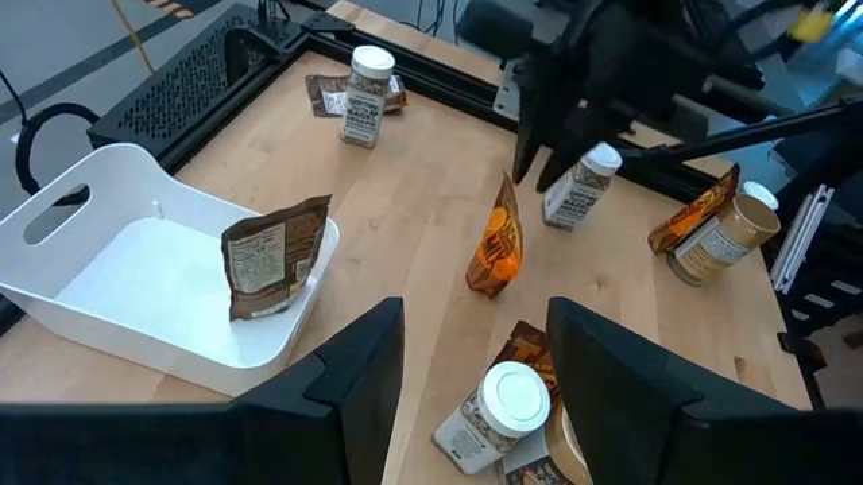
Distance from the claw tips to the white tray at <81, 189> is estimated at 361 mm.
